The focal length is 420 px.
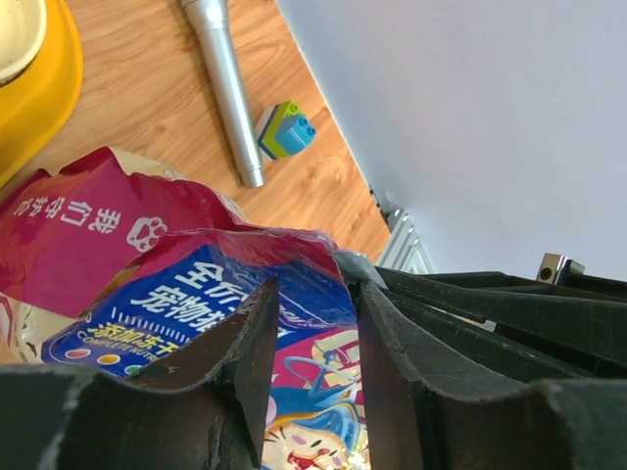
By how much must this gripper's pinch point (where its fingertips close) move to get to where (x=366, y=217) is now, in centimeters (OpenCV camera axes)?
(8.7, -4.7, 55.3)

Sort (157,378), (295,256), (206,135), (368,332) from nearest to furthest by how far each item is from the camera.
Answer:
(157,378), (368,332), (295,256), (206,135)

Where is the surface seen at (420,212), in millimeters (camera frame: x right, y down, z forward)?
(201, -41, 789)

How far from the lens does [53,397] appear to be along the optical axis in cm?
3.3

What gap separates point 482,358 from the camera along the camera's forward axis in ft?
0.456

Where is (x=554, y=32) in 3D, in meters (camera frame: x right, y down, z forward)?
(0.289, -0.244, 0.501)

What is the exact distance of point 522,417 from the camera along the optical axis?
0.037 m

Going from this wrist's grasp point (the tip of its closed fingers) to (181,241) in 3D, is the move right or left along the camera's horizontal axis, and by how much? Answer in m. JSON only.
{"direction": "left", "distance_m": 0.054}

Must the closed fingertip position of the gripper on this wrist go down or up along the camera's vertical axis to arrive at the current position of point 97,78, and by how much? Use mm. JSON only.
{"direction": "up", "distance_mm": 160}

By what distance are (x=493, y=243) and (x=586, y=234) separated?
0.486 feet

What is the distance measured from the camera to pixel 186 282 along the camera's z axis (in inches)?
7.51

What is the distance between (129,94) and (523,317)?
15.69 inches

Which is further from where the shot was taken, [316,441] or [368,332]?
[316,441]

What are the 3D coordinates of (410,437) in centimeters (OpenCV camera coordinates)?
(1.5, 3.1, 6.3)

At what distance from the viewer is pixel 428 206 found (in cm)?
77.1

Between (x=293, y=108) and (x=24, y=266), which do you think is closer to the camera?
(x=24, y=266)

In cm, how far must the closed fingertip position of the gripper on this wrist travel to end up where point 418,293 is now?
3.6

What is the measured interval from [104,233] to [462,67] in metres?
0.527

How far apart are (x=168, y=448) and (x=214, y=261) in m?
0.134

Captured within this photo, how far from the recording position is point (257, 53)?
0.535 metres

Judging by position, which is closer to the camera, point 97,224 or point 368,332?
point 368,332

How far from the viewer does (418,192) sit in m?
0.761

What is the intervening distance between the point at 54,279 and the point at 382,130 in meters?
0.581

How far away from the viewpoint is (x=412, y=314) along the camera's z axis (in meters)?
0.148

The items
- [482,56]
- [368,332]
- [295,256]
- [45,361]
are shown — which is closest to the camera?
[368,332]

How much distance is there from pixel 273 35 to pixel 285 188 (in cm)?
20.2

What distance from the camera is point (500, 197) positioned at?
27.10 inches
